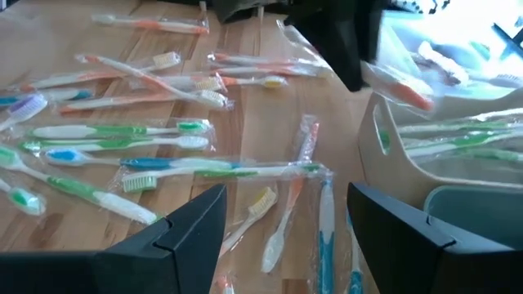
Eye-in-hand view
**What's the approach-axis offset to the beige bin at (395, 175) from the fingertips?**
around 4.1 in

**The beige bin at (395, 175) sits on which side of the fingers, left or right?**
right

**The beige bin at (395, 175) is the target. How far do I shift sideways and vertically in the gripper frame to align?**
3.8 in to the right, 1.7 in down

